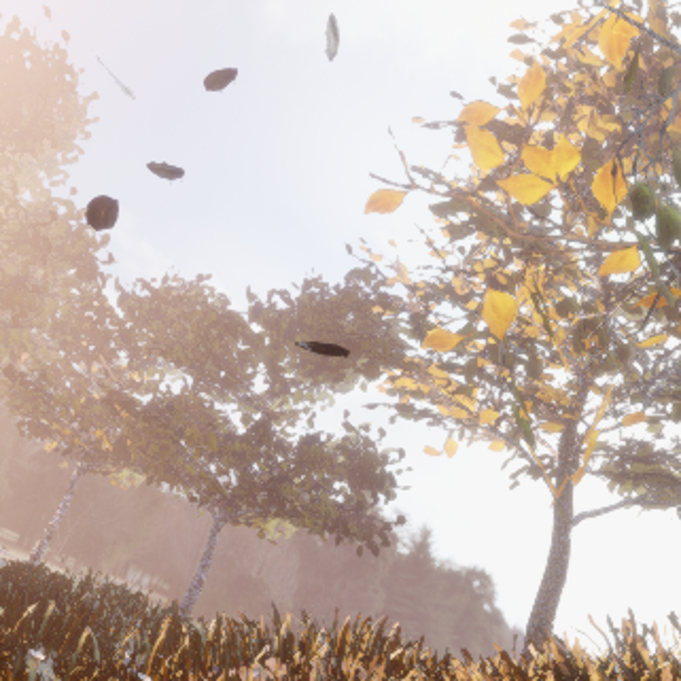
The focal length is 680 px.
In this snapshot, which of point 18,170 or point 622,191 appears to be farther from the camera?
point 18,170

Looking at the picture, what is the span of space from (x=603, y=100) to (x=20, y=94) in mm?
28878

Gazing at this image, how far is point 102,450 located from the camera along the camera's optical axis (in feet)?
131

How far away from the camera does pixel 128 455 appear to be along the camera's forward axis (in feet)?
131

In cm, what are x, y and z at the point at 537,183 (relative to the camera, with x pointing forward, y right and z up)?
(1034, 267, 226)

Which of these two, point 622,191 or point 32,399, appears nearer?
point 622,191

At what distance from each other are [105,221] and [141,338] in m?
39.6

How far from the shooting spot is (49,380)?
37673 millimetres

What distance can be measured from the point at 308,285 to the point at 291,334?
3.41 metres

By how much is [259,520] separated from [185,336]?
44.6ft

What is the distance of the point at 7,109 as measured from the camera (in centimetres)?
3499

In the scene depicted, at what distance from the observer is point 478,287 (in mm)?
28704

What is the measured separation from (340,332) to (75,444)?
17.9 metres

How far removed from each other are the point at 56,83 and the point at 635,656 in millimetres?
37953

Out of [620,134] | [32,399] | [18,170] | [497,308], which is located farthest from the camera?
[32,399]

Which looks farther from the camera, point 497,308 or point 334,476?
point 334,476

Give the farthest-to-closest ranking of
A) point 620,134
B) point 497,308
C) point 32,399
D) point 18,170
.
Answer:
1. point 32,399
2. point 18,170
3. point 620,134
4. point 497,308

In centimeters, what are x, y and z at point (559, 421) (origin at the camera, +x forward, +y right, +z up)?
(3009, 846, -321)

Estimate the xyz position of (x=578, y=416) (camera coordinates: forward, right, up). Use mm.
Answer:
(28946, 8825, -2905)

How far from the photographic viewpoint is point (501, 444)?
106 ft

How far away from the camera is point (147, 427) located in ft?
108

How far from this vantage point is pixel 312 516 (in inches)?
1313

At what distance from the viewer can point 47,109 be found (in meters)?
36.7
